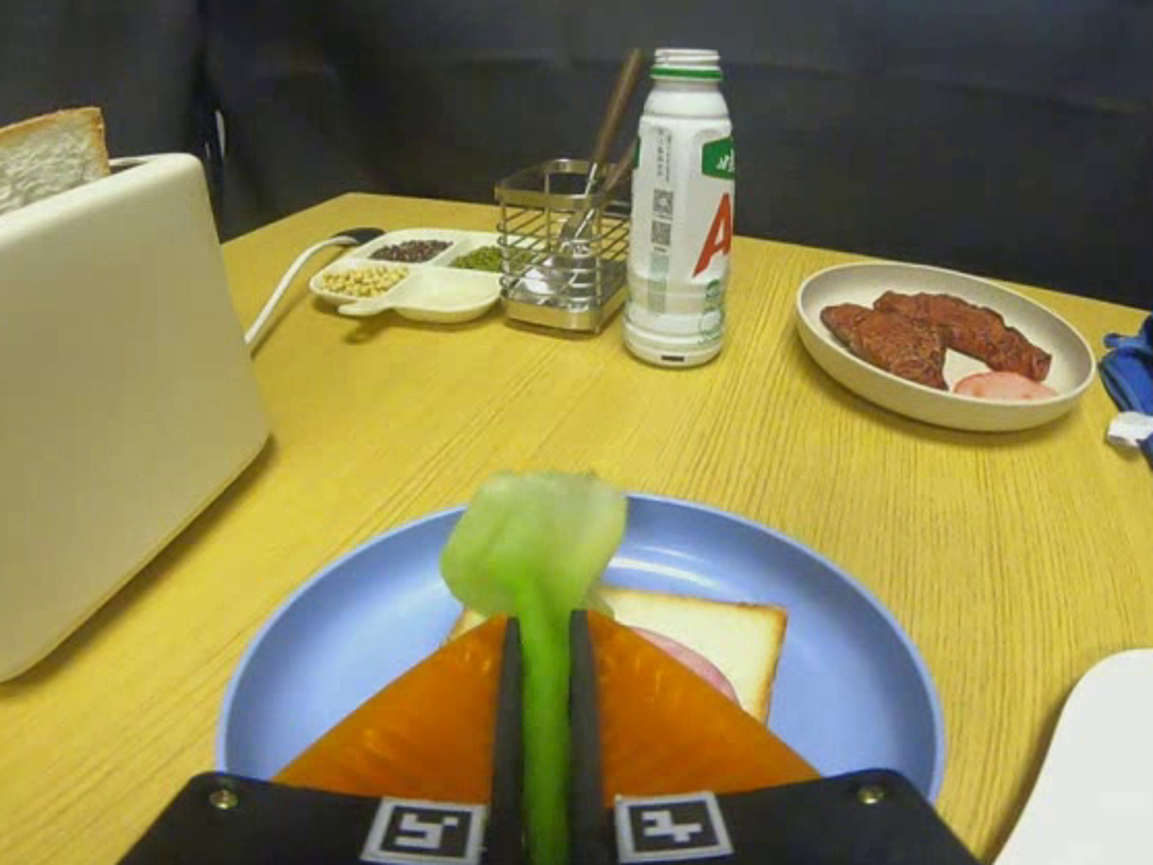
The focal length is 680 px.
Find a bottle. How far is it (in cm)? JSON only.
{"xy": [682, 145], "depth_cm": 33.5}
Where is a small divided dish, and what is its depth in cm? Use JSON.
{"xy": [444, 294], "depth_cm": 48.1}
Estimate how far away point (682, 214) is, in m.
0.352
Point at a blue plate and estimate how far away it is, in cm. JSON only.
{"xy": [369, 615], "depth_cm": 20.9}
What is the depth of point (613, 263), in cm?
44.9
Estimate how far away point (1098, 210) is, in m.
0.499
